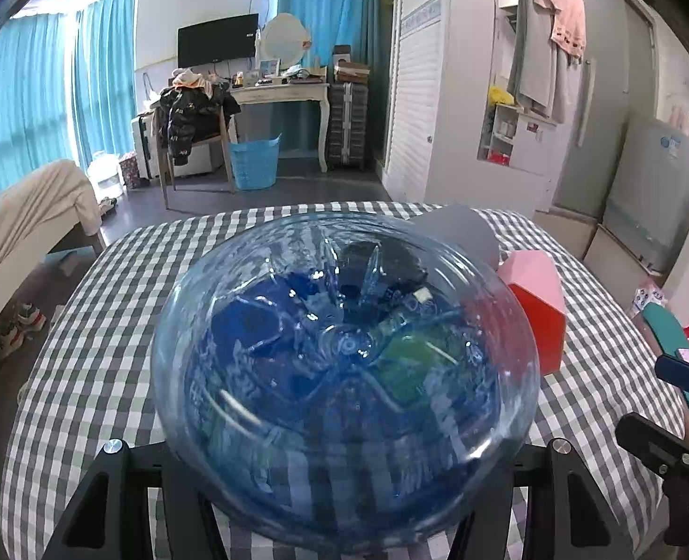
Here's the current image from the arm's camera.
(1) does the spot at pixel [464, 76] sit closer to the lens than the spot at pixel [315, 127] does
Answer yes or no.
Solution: yes
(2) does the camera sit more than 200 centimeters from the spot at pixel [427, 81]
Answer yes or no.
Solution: no
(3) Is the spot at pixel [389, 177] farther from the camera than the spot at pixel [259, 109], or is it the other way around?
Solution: the spot at pixel [259, 109]
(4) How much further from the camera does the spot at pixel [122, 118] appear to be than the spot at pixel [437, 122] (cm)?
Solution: 105 centimeters
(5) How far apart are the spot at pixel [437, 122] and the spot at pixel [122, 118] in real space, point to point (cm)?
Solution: 307 centimeters
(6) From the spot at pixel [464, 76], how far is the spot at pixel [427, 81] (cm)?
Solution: 20 centimeters
